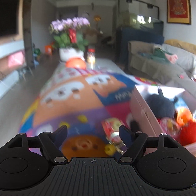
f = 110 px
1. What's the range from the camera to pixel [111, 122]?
Its depth is about 0.230 meters.
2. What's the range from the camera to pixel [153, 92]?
Its depth is about 0.275 meters.
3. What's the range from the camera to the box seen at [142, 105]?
Its depth is about 0.229 meters.
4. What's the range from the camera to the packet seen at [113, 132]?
Its depth is about 0.210 meters.
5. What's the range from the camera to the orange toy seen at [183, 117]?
Its depth is about 0.207 meters.
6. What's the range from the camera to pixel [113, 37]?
Its depth is about 3.621 meters.
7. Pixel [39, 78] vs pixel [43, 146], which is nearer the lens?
Pixel [43, 146] is closest.
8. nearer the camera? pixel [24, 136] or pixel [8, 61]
It looks like pixel [24, 136] is nearer.
